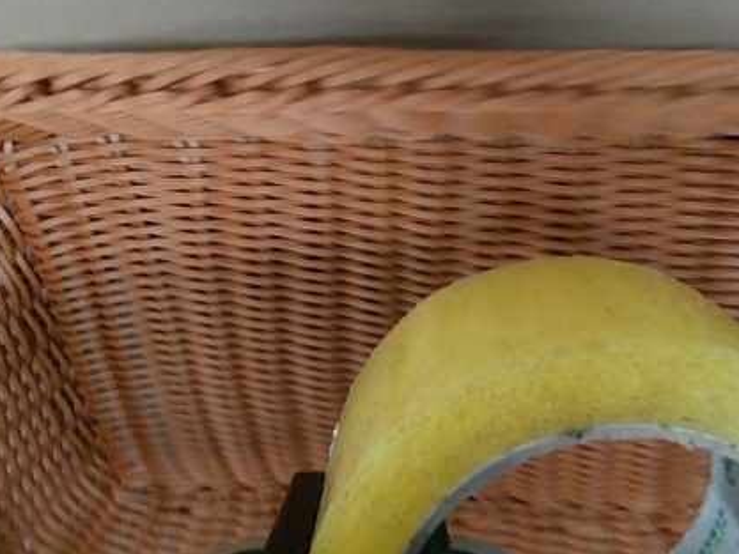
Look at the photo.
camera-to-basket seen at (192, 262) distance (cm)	26.4
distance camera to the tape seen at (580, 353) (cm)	10.8
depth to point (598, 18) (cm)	20.1
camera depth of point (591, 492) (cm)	29.8
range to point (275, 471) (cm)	31.6
